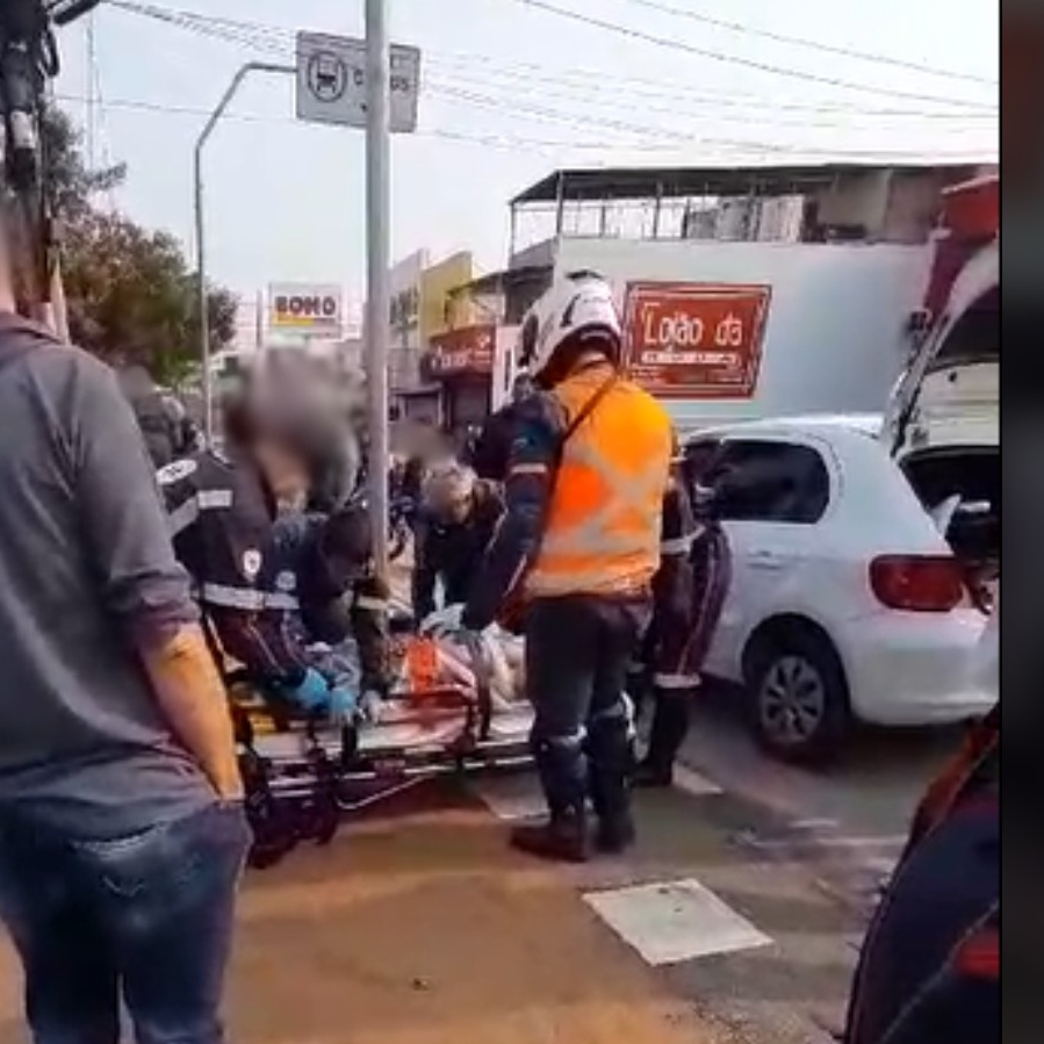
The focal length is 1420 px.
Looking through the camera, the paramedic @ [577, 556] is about 403 centimetres away.
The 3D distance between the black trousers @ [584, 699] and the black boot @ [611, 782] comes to 26 centimetres.
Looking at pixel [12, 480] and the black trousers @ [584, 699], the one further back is the black trousers @ [584, 699].
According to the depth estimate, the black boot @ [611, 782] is 414 centimetres from the camera.
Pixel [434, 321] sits 363 centimetres from the camera.
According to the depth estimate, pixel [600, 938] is 410 centimetres from the camera.
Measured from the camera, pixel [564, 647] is 410 centimetres away.
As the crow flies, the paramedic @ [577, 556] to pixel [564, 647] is 27 centimetres.
